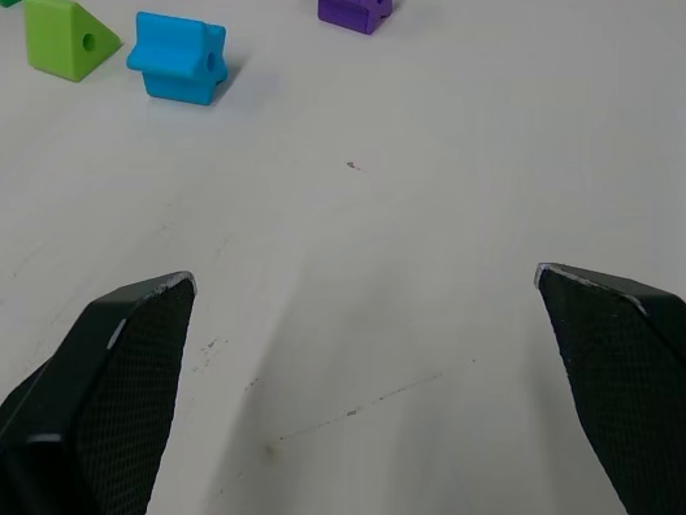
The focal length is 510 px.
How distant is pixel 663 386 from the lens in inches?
2.72

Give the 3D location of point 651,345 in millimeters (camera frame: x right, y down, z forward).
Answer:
(42, 12, 71)

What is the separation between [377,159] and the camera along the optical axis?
19.0 centimetres

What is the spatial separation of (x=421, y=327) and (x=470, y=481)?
0.141 ft

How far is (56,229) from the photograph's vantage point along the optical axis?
0.558 ft

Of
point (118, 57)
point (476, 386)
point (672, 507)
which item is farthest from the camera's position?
point (118, 57)

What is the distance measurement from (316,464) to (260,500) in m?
0.016

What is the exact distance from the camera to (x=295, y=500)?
0.396 ft

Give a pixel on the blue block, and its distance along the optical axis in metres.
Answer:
(178, 56), 0.192 metres

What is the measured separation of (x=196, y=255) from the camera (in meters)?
0.163

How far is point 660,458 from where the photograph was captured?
7.0cm

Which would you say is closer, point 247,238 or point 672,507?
point 672,507

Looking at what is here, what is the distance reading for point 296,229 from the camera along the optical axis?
0.170 m

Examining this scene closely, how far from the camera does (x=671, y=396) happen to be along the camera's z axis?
6.8 centimetres

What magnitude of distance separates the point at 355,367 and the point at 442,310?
0.102ft

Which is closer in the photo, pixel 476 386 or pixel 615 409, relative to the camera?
pixel 615 409

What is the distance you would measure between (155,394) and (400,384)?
0.076 metres

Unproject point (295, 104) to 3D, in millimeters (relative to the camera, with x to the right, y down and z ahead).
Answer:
(-20, -63, 208)
